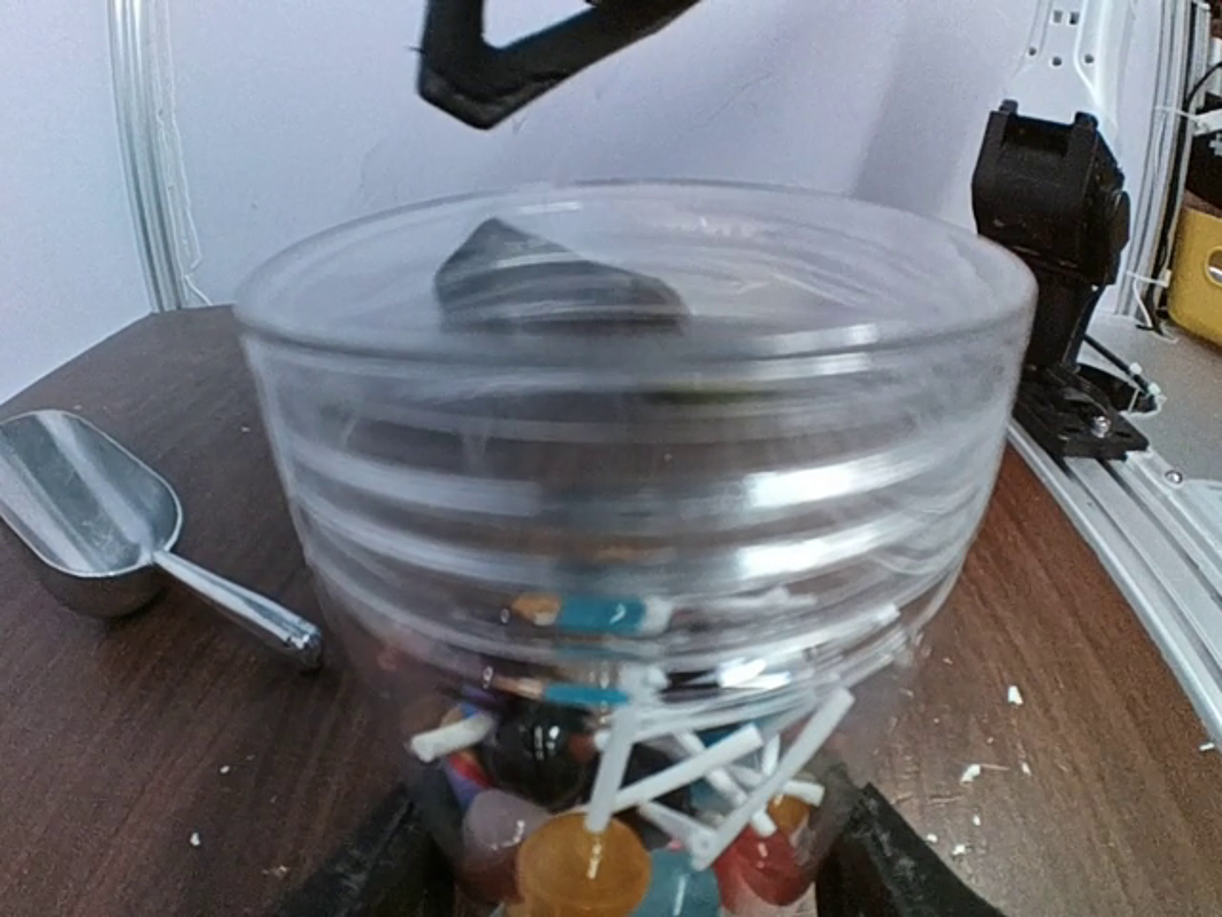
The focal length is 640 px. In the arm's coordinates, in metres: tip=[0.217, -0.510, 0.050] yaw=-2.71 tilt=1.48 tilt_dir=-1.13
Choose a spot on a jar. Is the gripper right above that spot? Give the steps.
Jar: pixel (621, 619)
Where the gripper would land: (637, 901)
Gap right in the image ~ 0.001 m
Gap up in the image ~ -0.022 m, after correcting for the viewing angle (in raw pixels, the point is above the landing spot)
Image right, in the arm's axes = (cos(yaw), sin(yaw)) = (cos(-2.71), sin(-2.71)) = (-0.908, -0.418)
Image up, in the arm's axes = (-sin(yaw), cos(yaw)) = (0.418, -0.908)
Move = gap right * image right + gap up * image up = 0.001 * (-0.908, -0.418) + (-0.022) * (0.418, -0.908) = (-0.010, 0.020) m
Target = tip + move = (0.217, -0.510) + (-0.010, 0.020) = (0.207, -0.490) m
Length of the move = sqrt((-0.010)**2 + 0.020**2) = 0.022 m
Lined up (within 0.02 m)? 0.022 >= 0.02, so no
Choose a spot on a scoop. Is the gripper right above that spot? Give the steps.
Scoop: pixel (90, 511)
Where the gripper would land: (637, 901)
Gap right in the image ~ -0.195 m
Gap up in the image ~ 0.090 m
Image right, in the arm's axes = (cos(yaw), sin(yaw)) = (cos(-2.71), sin(-2.71)) = (-0.908, -0.418)
Image up, in the arm's axes = (-sin(yaw), cos(yaw)) = (0.418, -0.908)
Move = gap right * image right + gap up * image up = -0.195 * (-0.908, -0.418) + 0.090 * (0.418, -0.908) = (0.215, 0.000) m
Target = tip + move = (0.217, -0.510) + (0.215, 0.000) = (0.432, -0.510) m
Length of the move = sqrt(0.215**2 + 0.000**2) = 0.215 m
Lined up (within 0.02 m)? 0.215 >= 0.02, so no
